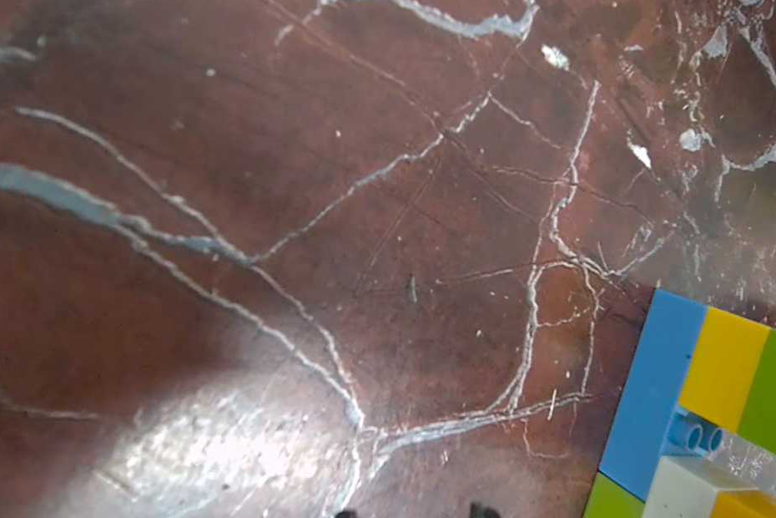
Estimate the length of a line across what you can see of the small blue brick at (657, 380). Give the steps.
Real size ≈ 6.3 cm
Opposite edges: (623, 487), (684, 298)
Size in the image = √((684 − 623)² + (487 − 298)²) = 199 px
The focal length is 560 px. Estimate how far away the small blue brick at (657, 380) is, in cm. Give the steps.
Distance from the camera = focal length × real size ÷ size in the image = 560 × 6.3 ÷ 199 = 17.7 cm
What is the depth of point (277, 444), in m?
0.123
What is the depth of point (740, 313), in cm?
23.8
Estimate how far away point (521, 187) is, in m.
0.151
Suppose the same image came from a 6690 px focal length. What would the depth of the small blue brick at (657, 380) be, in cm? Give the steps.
Distance from the camera = focal length × real size ÷ size in the image = 6690 × 6.3 ÷ 199 = 211.8 cm
